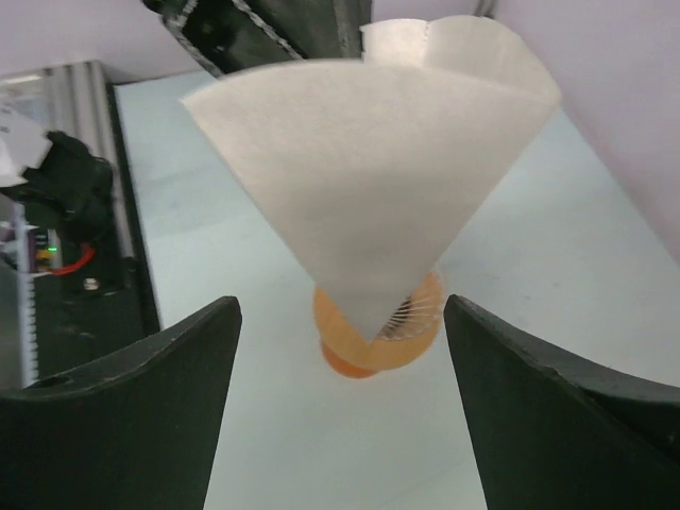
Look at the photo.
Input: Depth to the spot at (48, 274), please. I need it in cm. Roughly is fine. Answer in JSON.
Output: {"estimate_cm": 51}
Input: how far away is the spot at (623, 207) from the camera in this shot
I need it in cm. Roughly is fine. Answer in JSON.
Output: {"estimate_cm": 63}
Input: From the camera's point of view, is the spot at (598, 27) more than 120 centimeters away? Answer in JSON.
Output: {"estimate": false}
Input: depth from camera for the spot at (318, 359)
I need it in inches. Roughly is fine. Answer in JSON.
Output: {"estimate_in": 19}
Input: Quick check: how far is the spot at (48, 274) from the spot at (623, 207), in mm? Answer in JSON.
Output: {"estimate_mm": 810}
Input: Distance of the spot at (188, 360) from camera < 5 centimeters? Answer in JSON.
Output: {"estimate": false}
